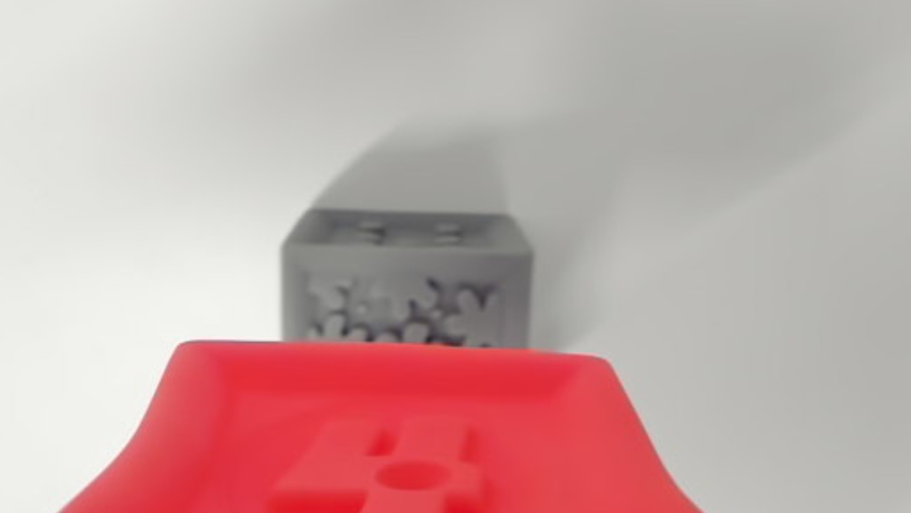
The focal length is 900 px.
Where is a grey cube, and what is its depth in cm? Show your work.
Position in the image: (368, 277)
Edge pixels: (282, 273), (530, 281)
Span in the image = √((530 - 282)² + (281 - 273)²) = 248 px
Real span ≈ 5.3 cm
Depth = focal length · real span / span in the image = 900 · 5.3 / 248 = 19.2 cm
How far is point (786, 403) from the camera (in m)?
0.256
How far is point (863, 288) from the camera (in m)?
0.246
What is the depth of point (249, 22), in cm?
22.9
